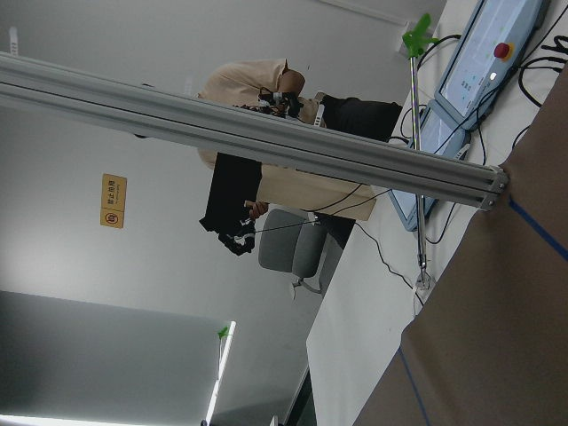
Tell me which of the spot at pixel (539, 311) and the spot at pixel (311, 272) sits nearer to the lens.
=> The spot at pixel (539, 311)
Tell me which of the spot at pixel (216, 110) and the spot at pixel (224, 33) sits nearer to the lens.
=> The spot at pixel (216, 110)
Tell me which of the spot at pixel (43, 186) and the spot at pixel (327, 27) sits nearer to the lens.
=> The spot at pixel (327, 27)
Tell me the distance from the camera to the spot at pixel (115, 257).
=> 2.95 m
Any idea how far the spot at pixel (539, 311) is from the spot at pixel (216, 110)?
=> 0.50 m
Estimate, in the real 3D scene, the distance from the spot at pixel (311, 272) to the spot at pixel (224, 33).
=> 1.57 m
